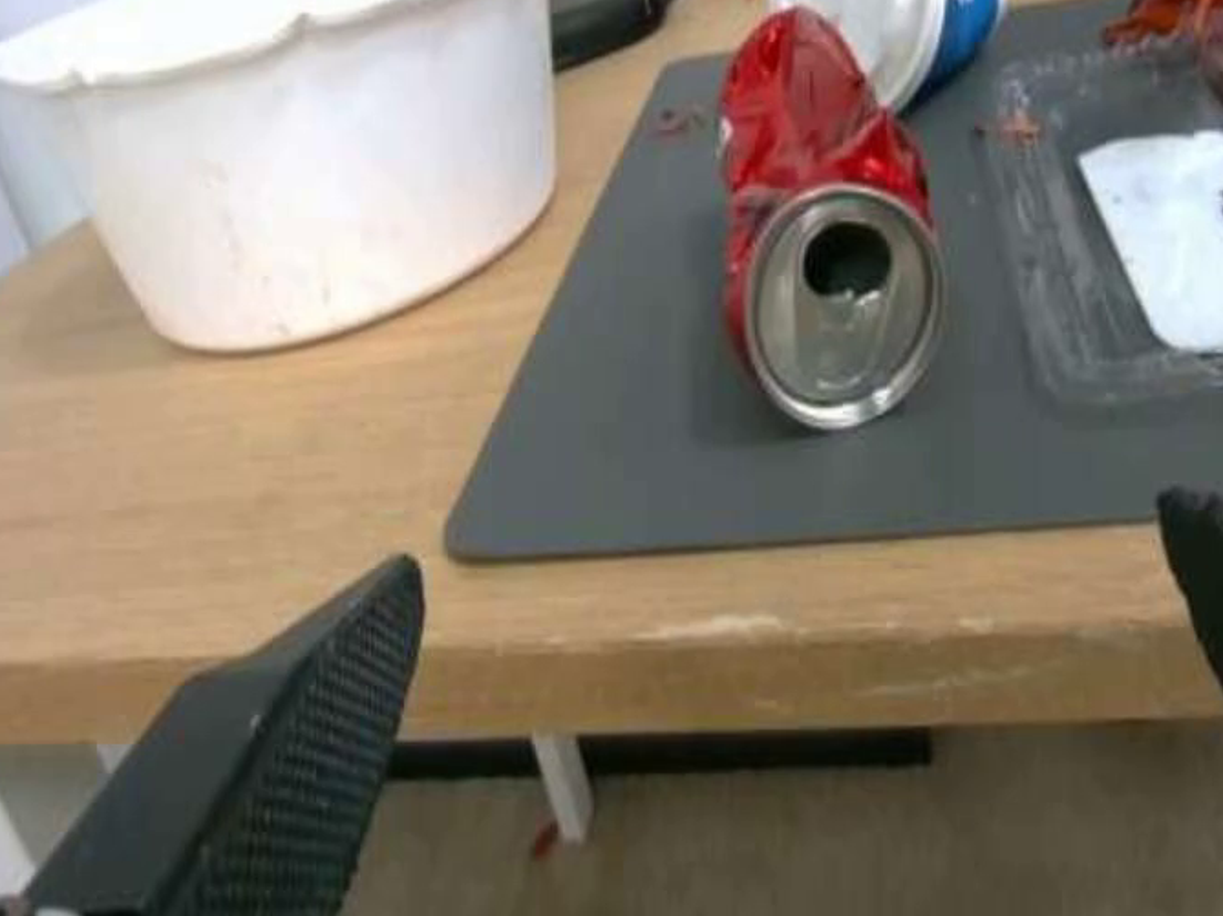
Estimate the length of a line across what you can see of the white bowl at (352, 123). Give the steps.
Real size ≈ 18.6 cm
Edge pixels: (88, 204), (551, 63)
Size in the image = √((551 - 88)² + (204 - 63)²) = 484 px
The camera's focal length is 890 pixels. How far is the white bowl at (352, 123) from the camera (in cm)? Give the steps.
Depth = focal length · real size / size in the image = 890 · 18.6 / 484 = 34.2 cm
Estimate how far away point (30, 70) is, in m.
0.313
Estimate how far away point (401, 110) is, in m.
0.327
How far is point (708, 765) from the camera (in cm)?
117.2
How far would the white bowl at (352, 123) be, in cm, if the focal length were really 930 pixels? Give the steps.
Depth = focal length · real size / size in the image = 930 · 18.6 / 484 = 35.7 cm
